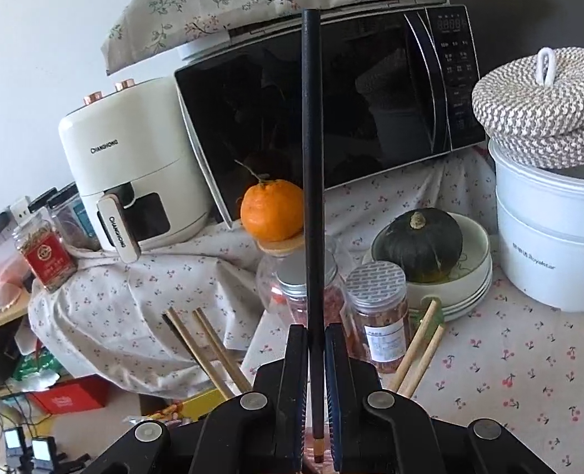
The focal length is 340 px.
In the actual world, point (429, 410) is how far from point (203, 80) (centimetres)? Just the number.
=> 47.1
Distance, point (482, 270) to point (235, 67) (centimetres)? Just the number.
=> 39.3
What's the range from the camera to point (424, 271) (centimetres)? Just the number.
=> 35.9
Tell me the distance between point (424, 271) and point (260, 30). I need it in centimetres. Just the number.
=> 36.5
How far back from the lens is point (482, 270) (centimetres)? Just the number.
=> 34.2
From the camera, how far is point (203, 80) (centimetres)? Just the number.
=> 40.6
